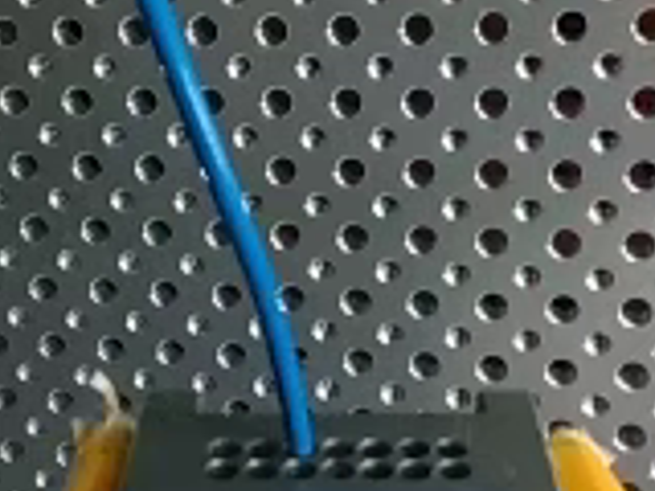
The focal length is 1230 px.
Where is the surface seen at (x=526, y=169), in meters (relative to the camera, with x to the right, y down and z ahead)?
(0.054, -0.021, 0.339)

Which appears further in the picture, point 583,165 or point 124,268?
point 124,268

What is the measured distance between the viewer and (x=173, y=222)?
0.368 m

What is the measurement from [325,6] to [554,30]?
0.061m

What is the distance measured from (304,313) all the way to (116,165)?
0.071 meters

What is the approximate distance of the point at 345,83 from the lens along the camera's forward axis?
341 mm

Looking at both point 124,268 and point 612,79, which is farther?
point 124,268

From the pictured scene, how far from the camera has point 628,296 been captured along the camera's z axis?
1.136 feet

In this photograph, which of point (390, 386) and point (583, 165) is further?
point (390, 386)

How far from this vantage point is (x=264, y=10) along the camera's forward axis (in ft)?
1.112

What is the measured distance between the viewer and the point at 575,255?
345 millimetres

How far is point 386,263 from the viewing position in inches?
14.21

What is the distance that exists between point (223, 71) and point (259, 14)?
20mm

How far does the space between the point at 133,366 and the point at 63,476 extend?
5.2 cm

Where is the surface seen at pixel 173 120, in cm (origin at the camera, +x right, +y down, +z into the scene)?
(-4.4, -3.6, 35.5)

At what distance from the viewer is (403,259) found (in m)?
0.357

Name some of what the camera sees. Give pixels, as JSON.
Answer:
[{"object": "connector", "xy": [337, 476]}, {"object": "cable", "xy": [190, 108]}]

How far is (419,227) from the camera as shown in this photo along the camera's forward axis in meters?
0.352
